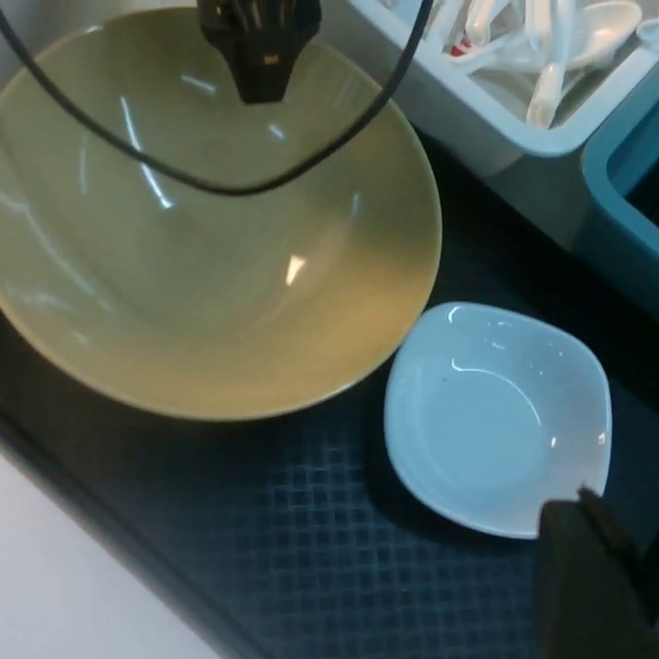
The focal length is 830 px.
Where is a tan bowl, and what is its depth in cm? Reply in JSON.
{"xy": [219, 307], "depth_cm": 44.4}
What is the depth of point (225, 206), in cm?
46.6
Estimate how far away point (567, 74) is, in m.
0.500
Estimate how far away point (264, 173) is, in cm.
46.0
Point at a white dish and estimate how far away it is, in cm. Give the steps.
Pixel: (499, 394)
Edges: (386, 398), (611, 445)
Span in the image = sqrt((611 - 386)^2 + (445 - 398)^2) = 230 px
Real span ≈ 12.3 cm
Depth = focal length * real span / span in the image = 830 * 12.3 / 230 = 44.4 cm
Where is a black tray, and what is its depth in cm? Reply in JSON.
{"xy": [264, 515], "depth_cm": 42.2}
